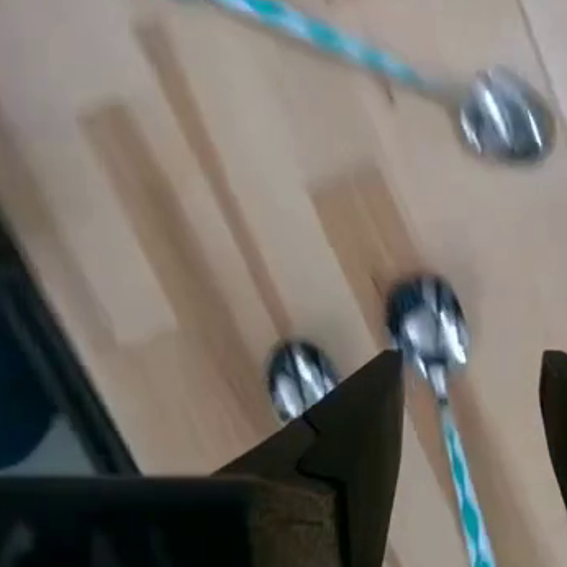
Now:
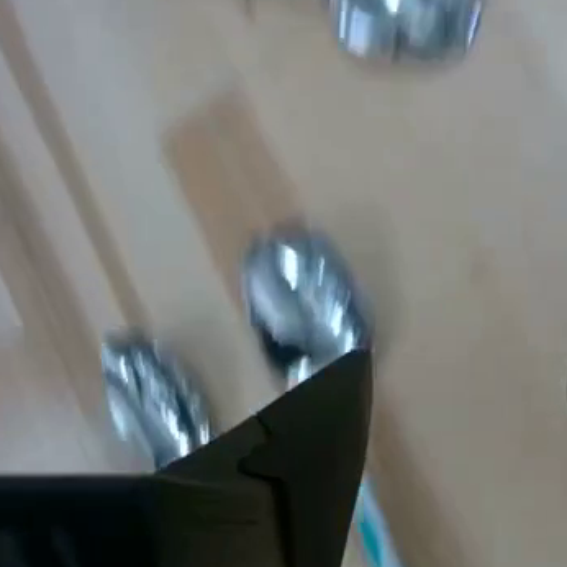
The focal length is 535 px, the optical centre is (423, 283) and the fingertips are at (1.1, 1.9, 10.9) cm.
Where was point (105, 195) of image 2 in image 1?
[258, 227]
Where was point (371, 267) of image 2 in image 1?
[465, 294]
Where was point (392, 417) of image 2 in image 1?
[477, 405]
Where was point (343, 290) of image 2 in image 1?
[457, 318]
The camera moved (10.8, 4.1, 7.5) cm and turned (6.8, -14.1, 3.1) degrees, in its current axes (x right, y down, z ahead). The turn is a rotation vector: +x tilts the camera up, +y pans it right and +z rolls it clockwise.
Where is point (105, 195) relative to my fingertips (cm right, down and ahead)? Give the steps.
Match in image 1: (258, 227)
Lens distortion: small
Corrected for the turn = (258, 227) rotated by (-6.8, 14.1, -3.1) degrees = (394, 297)
Parallax in x = 394 − 105 = 289 px
Pixels from centre = 394 − 423 = -29 px
Depth = (focal length × move right − pixels from centre × move ahead) / parallax = (535 × 10.8 − (-29) × 7.5) / 289 = (5778 − (-217.5)) / 289 = 5995.5 / 289 = 20.7 cm
Right of the camera = (x − centre x) × depth / focal length = (105 − 423) × 20.7 / 535 = -12.3 cm
Down from the camera = (y − centre y) × depth / focal length = (195 − 283) × 20.7 / 535 = -3.4 cm
From the fingertips = (right, down, depth) − fingertips = (-12.3, -3.4, 20.7) − (1.1, 1.9, 10.9) = (-13.4, -5.3, 9.8) cm
If I closed now, would that point be between the fingertips? no
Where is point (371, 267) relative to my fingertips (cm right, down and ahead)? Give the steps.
Match in image 1: (465, 294)
Lens distortion: small
Corrected for the turn = (465, 294) rotated by (-6.8, 14.1, -3.1) degrees = (606, 354)
Parallax in x = 606 − 371 = 235 px
Pixels from centre = 606 − 423 = 183 px
Depth = (focal length × move right − pixels from centre × move ahead) / parallax = (535 × 10.8 − 183 × 7.5) / 235 = (5778 − 1372.5) / 235 = 4405.5 / 235 = 18.7 cm
Right of the camera = (x − centre x) × depth / focal length = (371 − 423) × 18.7 / 535 = -1.8 cm
Down from the camera = (y − centre y) × depth / focal length = (267 − 283) × 18.7 / 535 = -0.6 cm
From the fingertips = (right, down, depth) − fingertips = (-1.8, -0.6, 18.7) − (1.1, 1.9, 10.9) = (-2.9, -2.5, 7.8) cm
If I closed now, would that point be between the fingertips? no
